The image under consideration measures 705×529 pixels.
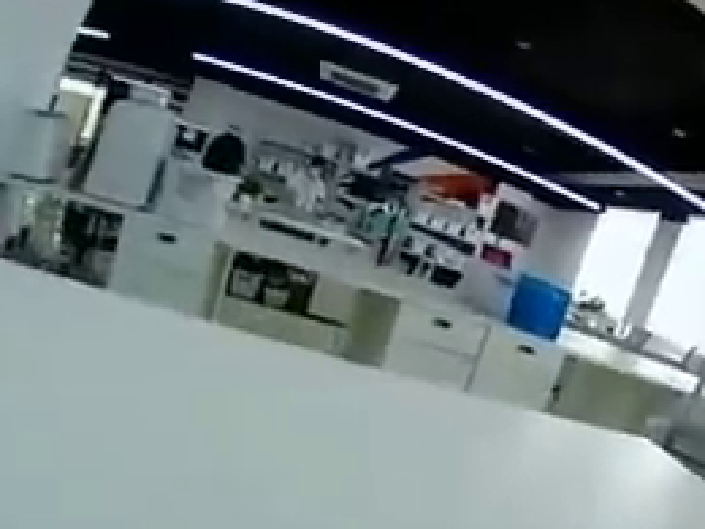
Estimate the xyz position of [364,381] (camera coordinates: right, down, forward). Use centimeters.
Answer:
(1.8, 17.9, 87.3)

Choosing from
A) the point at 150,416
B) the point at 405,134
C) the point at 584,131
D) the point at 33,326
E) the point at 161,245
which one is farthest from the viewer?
the point at 405,134

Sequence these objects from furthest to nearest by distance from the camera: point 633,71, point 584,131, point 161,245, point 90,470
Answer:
point 584,131 → point 633,71 → point 161,245 → point 90,470

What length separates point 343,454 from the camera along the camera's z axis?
0.582 metres

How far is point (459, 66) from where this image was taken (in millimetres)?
4658

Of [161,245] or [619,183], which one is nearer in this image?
[161,245]

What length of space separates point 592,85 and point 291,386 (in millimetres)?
4172

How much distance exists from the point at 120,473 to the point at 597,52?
13.132ft

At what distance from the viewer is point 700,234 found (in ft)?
16.690

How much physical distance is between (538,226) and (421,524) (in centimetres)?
553.7

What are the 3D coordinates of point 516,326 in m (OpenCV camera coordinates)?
(0.773, 0.288, 2.609)

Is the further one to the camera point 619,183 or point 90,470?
point 619,183

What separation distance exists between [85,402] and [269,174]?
528.2 centimetres

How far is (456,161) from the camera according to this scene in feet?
18.695

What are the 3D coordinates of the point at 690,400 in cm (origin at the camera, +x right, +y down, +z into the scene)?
(173.0, 65.8, 251.1)

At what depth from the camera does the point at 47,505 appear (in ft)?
1.113

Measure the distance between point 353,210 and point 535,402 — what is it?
3.390 metres

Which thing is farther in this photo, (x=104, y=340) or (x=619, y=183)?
(x=619, y=183)

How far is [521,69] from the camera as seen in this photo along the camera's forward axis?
171.94 inches

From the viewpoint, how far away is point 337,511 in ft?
1.506

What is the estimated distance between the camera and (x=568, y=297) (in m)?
2.574

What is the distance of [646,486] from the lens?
0.731 metres

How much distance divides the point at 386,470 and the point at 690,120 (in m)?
4.336
